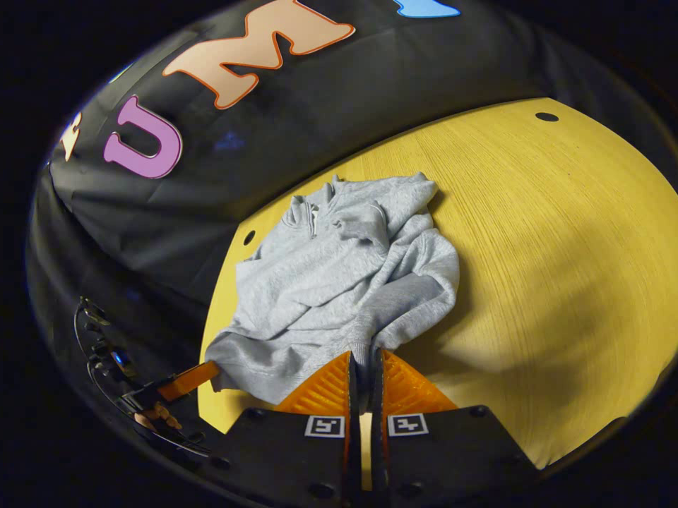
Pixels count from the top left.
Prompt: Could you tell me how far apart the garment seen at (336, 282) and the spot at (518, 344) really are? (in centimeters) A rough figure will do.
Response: approx 23 centimeters

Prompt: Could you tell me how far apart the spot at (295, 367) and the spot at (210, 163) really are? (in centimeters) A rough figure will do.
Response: approx 59 centimeters

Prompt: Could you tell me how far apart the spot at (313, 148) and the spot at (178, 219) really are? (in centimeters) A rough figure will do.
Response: approx 54 centimeters

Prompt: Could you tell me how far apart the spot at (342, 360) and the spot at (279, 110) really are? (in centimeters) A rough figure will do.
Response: approx 54 centimeters

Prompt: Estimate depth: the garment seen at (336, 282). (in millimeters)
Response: About 292 millimeters.

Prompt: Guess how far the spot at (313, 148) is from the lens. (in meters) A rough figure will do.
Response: Looks like 0.51 meters.

